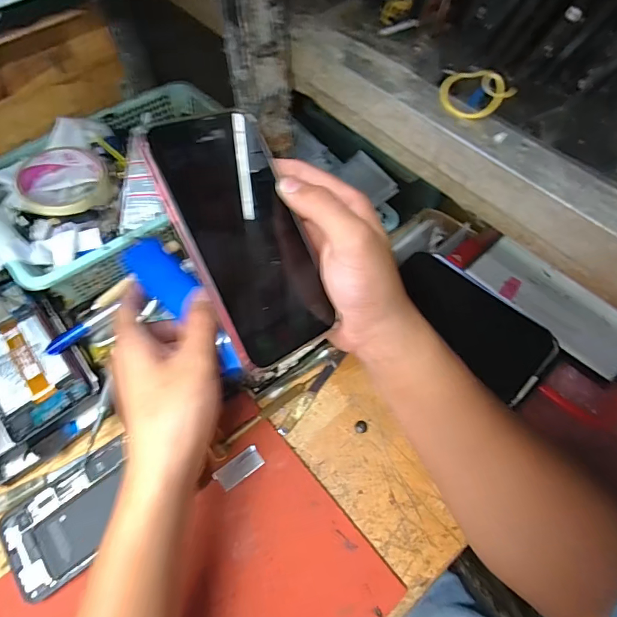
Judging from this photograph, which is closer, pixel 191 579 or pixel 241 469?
pixel 191 579

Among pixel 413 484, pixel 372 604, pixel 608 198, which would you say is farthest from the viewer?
pixel 413 484

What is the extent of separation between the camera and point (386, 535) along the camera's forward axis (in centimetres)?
33.2

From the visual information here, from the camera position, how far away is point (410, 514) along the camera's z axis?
1.112ft

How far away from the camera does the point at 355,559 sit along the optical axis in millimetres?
320

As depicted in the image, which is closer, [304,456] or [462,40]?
[462,40]

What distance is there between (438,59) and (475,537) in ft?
1.034

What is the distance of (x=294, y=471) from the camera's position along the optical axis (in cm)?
35.6

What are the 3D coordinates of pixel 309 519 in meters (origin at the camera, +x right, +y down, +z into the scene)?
(0.001, 0.166, 0.336)

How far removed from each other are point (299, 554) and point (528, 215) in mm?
284

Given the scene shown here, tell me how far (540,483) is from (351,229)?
20.0 centimetres

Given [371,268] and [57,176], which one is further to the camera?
[57,176]

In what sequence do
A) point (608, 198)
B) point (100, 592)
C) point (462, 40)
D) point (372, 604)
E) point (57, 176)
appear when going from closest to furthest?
1. point (608, 198)
2. point (100, 592)
3. point (462, 40)
4. point (372, 604)
5. point (57, 176)

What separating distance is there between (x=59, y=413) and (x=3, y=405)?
0.149 feet

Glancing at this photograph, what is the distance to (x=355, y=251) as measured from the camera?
24.9 centimetres

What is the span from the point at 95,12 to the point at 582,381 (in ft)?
1.947

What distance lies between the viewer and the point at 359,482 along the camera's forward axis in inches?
13.87

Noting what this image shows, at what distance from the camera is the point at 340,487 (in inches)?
13.84

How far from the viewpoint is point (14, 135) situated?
452 millimetres

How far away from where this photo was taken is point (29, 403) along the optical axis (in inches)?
14.39

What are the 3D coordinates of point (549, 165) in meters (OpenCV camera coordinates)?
(0.119, -0.071, 0.211)

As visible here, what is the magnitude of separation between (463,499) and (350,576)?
10.4 cm

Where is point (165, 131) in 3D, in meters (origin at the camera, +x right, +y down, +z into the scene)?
(-0.079, -0.098, 0.236)
